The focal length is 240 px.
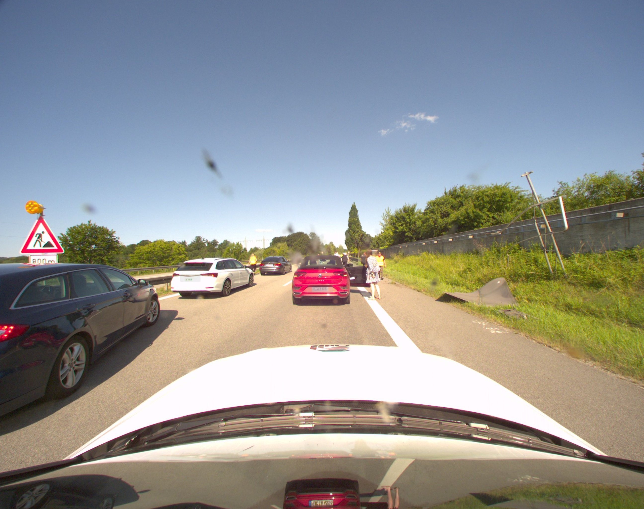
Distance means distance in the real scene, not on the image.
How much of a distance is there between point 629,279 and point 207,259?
1225 cm

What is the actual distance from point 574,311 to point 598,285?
1.23m

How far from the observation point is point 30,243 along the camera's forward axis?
6668 mm

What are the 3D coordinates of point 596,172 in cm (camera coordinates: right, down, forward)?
(1036, -305, 925)

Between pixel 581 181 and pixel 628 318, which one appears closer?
pixel 628 318

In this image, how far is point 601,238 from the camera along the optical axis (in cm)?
772

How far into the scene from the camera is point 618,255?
22.2 ft

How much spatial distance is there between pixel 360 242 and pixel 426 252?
34.3 meters

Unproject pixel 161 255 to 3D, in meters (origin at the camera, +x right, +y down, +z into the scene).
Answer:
(-27.63, 0.35, 40.37)

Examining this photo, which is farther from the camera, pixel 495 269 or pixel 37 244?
pixel 495 269

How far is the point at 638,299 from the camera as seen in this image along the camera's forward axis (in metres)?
5.34

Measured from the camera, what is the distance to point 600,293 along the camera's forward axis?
6.10 meters

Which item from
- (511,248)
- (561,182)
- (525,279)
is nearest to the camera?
(525,279)

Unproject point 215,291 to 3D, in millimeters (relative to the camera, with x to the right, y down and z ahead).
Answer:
(-3939, 1358, 8576)

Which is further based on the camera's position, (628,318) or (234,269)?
(234,269)

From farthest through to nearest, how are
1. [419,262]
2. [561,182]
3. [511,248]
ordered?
[419,262] → [561,182] → [511,248]

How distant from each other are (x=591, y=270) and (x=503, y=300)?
7.53ft

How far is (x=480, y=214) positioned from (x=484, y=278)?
22.1 feet

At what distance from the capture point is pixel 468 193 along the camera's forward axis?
20319 mm

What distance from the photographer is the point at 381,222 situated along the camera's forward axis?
143ft

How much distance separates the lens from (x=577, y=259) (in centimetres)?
769

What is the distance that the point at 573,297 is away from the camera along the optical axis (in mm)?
6491

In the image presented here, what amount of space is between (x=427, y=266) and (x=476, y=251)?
3.89 metres
